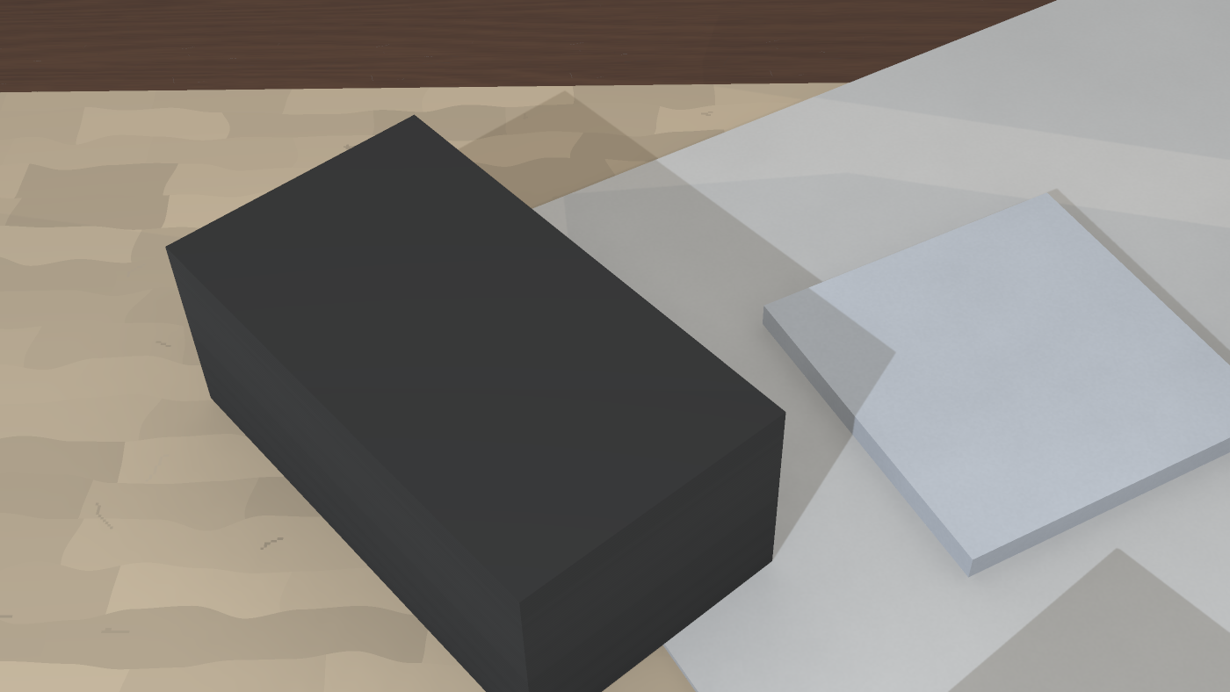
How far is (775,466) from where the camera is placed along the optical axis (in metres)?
0.296

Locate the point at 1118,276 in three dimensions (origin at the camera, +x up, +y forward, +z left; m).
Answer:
(0.015, 0.362, -0.111)

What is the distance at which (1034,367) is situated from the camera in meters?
0.345

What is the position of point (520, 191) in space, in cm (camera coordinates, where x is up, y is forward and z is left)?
(3.7, 39.5, 2.3)

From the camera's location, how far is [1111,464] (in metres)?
0.327

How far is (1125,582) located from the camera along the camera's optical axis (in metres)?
0.315

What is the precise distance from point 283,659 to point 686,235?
0.450 ft

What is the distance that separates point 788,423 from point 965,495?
0.133 ft

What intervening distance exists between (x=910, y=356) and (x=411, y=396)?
0.373ft

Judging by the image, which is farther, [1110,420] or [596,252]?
[596,252]

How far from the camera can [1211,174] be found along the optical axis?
39.3 cm

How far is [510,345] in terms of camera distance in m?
0.298

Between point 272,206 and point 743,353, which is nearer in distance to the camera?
point 272,206

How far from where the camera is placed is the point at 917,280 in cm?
36.3

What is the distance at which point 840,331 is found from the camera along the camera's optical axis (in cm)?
35.3

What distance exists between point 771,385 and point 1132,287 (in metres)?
0.083

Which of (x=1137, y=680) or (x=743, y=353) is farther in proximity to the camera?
(x=743, y=353)
